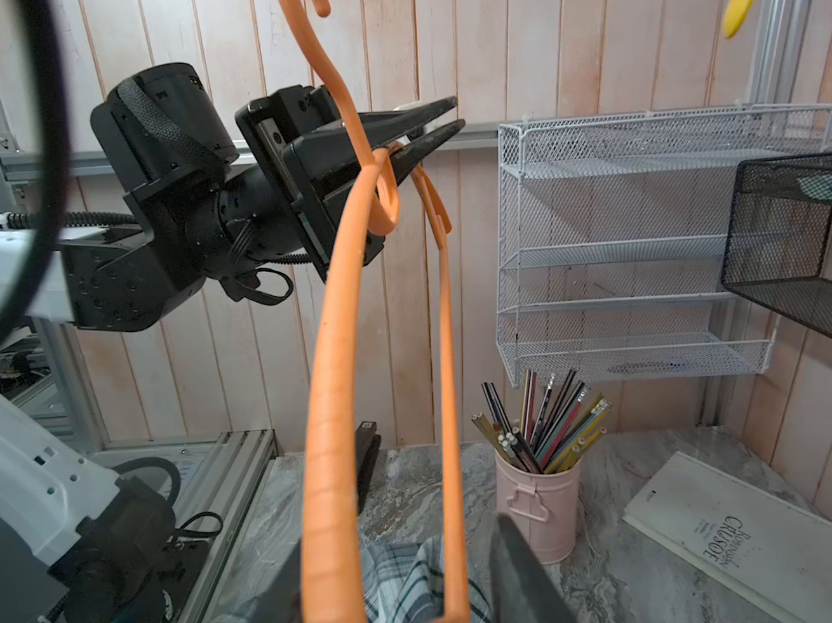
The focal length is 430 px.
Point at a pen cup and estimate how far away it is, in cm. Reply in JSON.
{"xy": [538, 500], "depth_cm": 45.5}
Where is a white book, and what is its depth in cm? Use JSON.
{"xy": [809, 571], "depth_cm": 43.1}
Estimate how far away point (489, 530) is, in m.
0.516
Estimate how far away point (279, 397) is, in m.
0.719
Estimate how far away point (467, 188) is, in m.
0.610
